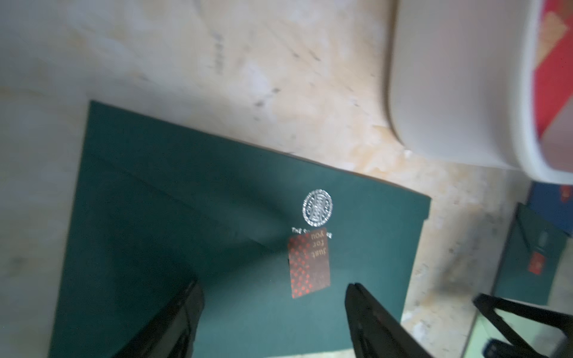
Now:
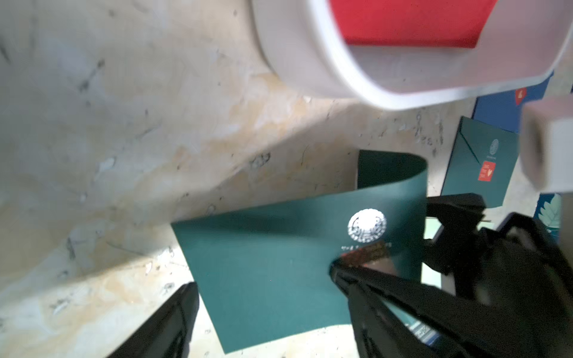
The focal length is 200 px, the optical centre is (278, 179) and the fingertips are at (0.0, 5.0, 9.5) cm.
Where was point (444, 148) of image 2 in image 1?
[502, 229]
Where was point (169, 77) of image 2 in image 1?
[318, 112]
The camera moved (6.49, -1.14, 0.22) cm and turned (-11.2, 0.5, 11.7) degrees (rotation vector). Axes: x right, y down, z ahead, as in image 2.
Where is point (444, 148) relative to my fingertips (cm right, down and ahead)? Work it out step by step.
Same point in image 1: (502, 229)
Lens distortion: small
Corrected for the turn = (502, 229) rotated by (11.2, -0.5, -11.7) degrees = (498, 144)
Shift in x = 498 - 444 = 54 px
Pixels from centre = 498 - 278 = 220 px
Depth = (focal length · move right - pixels from centre · move ahead) / shift = (200 · 6.49 - 220 · 0.22) / 54 = (1298 - 48.4) / 54 = 1249.6 / 54 = 23.1 cm
Right of the camera ≈ 19.3 cm
Down from the camera ≈ -3.4 cm
Offset = (right, down, depth) - fingertips = (19.3, -3.4, 23.1) - (0.0, 5.0, 9.5) = (19.3, -8.4, 13.6) cm
Between the fingers? no
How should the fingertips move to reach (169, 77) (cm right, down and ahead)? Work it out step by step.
Same point in image 1: (318, 112)
Lens distortion: small
Corrected for the turn = (318, 112) rotated by (11.2, -0.5, -11.7) degrees = (300, 58)
Shift in x = 300 - 169 = 131 px
Pixels from centre = 300 - 278 = 22 px
Depth = (focal length · move right - pixels from centre · move ahead) / shift = (200 · 6.49 - 22 · 0.22) / 131 = (1298 - 4.84) / 131 = 1293.16 / 131 = 9.9 cm
Right of the camera ≈ -5.4 cm
Down from the camera ≈ -4.8 cm
Offset = (right, down, depth) - fingertips = (-5.4, -4.8, 9.9) - (0.0, 5.0, 9.5) = (-5.4, -9.8, 0.4) cm
Between the fingers? no
